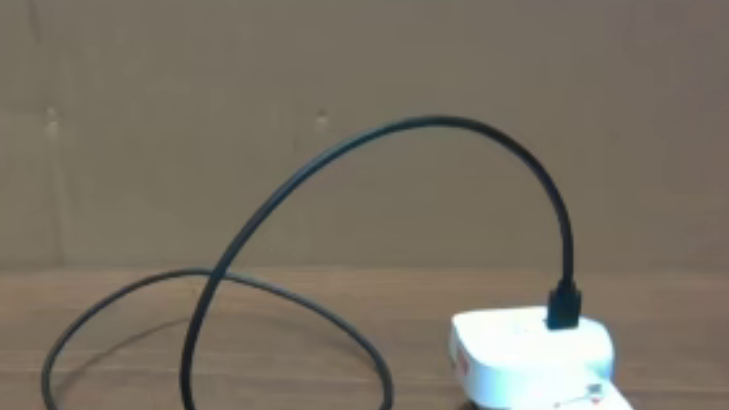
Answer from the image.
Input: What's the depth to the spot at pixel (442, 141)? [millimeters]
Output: 606
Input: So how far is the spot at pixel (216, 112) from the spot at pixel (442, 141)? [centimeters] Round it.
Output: 16
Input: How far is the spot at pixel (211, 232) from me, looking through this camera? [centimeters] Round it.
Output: 61
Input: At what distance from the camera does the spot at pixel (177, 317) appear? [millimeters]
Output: 541
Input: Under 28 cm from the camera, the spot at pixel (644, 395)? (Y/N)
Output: N
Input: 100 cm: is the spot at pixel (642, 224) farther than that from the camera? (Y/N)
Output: N
